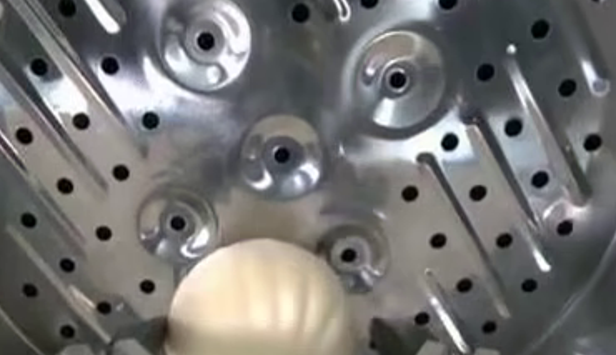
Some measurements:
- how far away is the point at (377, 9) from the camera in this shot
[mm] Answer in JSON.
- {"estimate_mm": 201}
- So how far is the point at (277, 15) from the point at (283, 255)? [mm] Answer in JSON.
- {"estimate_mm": 96}
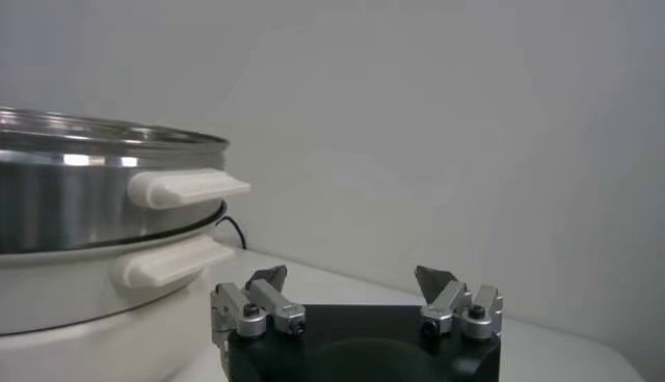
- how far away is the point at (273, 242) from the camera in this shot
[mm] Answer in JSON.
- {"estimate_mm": 649}
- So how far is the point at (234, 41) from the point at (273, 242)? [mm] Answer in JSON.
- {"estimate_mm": 385}
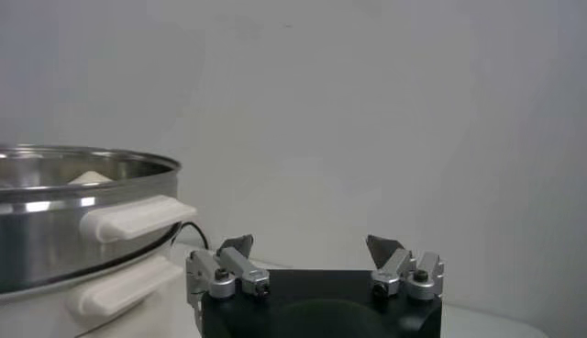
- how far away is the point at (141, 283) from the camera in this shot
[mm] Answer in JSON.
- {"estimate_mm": 261}
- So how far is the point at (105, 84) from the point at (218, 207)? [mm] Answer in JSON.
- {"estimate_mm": 414}
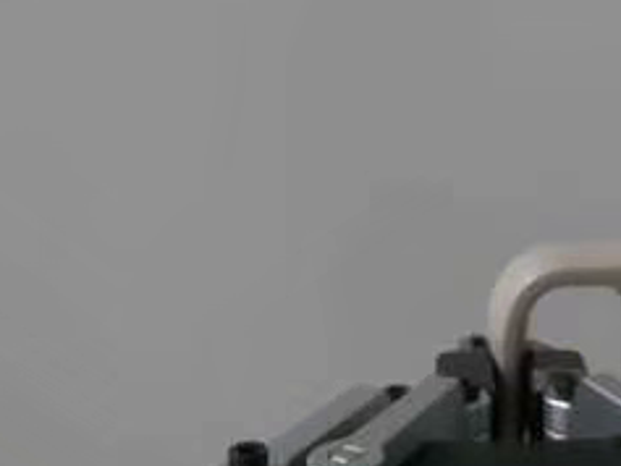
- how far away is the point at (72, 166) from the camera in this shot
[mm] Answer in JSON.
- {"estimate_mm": 606}
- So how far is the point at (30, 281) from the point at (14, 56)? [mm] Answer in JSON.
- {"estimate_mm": 152}
